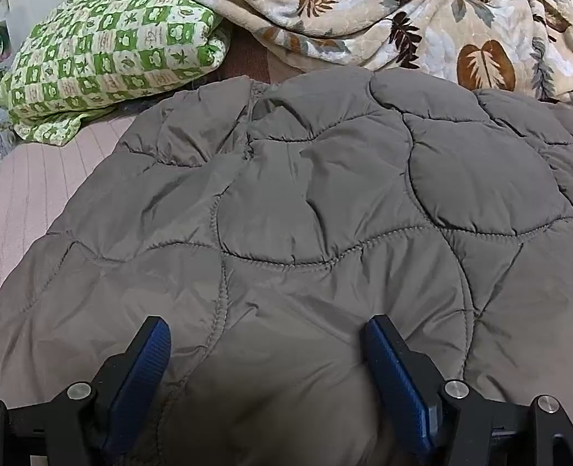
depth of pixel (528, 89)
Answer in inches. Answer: 17.5 in
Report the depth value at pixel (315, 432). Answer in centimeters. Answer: 8.6 cm
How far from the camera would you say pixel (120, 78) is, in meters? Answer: 0.482 m
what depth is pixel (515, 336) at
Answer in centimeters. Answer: 9.1 cm
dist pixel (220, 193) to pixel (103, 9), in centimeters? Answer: 55.6 cm
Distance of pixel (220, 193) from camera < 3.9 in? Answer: No
